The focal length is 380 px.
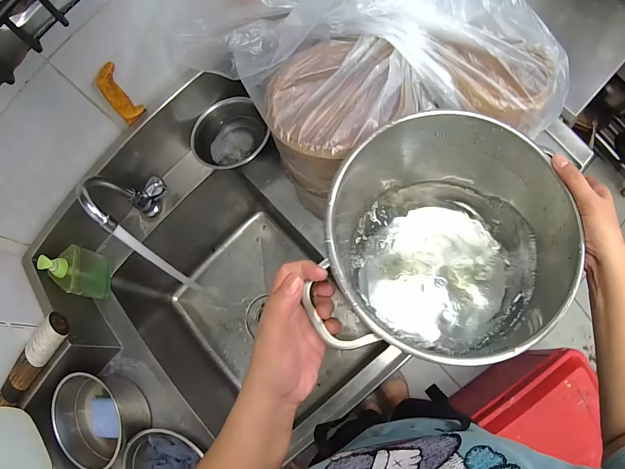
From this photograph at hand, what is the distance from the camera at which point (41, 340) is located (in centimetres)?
47.2

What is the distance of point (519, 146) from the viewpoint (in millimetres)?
367

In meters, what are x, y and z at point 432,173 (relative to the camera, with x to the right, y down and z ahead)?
(0.171, -0.091, 0.527)

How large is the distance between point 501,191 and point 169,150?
0.60 m

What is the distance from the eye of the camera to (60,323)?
0.50 m

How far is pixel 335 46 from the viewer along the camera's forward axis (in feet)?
1.48

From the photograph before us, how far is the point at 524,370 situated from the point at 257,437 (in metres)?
0.88

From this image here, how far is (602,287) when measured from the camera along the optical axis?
11.70 inches

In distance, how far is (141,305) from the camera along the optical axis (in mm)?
762

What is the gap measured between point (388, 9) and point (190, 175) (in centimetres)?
48.8

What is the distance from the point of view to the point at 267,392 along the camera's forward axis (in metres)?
0.30

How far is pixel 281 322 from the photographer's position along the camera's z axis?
284 millimetres

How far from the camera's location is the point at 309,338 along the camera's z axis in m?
0.36

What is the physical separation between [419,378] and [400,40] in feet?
4.17

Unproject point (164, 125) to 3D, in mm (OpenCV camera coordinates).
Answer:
(-285, -216, 677)

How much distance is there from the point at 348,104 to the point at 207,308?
68.3 cm

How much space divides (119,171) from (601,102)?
1.76 m

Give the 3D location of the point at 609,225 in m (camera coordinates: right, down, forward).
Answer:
(0.289, -0.020, 0.289)
